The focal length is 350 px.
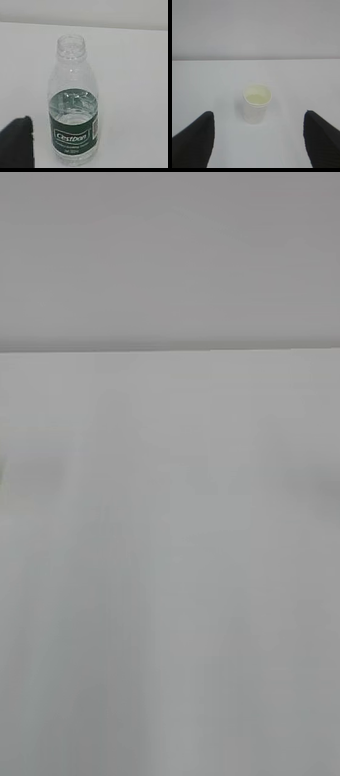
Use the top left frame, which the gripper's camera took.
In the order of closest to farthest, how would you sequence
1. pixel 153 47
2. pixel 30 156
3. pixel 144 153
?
pixel 30 156 < pixel 144 153 < pixel 153 47

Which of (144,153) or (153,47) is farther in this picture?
(153,47)

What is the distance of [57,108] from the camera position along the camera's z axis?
395 millimetres

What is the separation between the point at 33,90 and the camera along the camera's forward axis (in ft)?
1.82

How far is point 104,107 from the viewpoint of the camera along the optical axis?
1.737 feet

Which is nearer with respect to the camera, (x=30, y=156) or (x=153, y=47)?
(x=30, y=156)

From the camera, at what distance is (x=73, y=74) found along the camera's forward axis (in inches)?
14.89

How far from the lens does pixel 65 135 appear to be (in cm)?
41.6

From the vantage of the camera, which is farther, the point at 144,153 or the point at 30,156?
the point at 144,153

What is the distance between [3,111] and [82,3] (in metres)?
0.27

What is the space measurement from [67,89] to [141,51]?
0.918 feet

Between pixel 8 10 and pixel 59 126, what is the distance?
1.201 feet

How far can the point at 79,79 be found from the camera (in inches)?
15.05

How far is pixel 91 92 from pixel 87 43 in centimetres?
26.6

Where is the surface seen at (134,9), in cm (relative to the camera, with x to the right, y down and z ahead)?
(9.8, -14.3, 67.0)

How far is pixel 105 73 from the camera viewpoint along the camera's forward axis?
586mm

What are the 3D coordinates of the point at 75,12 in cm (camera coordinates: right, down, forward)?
(-1.6, -13.8, 68.6)

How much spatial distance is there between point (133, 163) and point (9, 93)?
216mm

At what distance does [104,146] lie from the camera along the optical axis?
479mm

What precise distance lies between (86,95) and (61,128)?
0.167 feet

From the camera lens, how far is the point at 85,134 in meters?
0.42

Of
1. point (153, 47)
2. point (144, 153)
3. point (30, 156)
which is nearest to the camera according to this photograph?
point (30, 156)

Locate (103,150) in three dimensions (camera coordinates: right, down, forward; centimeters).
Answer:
(2.7, 8.7, 47.5)
